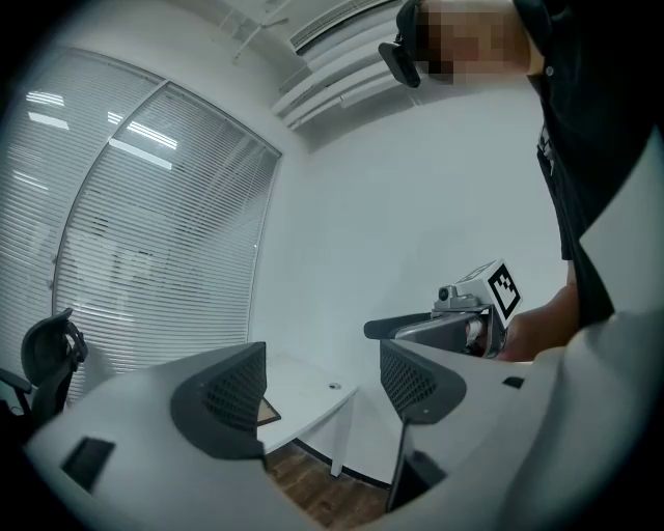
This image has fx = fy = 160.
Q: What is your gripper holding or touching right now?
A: My gripper jaws are open and don't appear to be holding anything.
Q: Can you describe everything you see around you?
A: I see a white-walled room with large windows covered by blinds on the left, a dark office chair in front of them, and a white table over a wooden floor. On the right, a person in dark clothing and a cap holds a device with a black-and-white marker on it. My two gripper jaws are open in the foreground.
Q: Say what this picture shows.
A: It shows an office-like room seen past a pair of open gripper jaws, with a person in dark clothes holding a marked device on the right.
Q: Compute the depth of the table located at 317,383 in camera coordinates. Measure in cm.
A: 74.0 centimeters
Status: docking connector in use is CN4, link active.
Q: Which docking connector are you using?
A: Connector CN4.
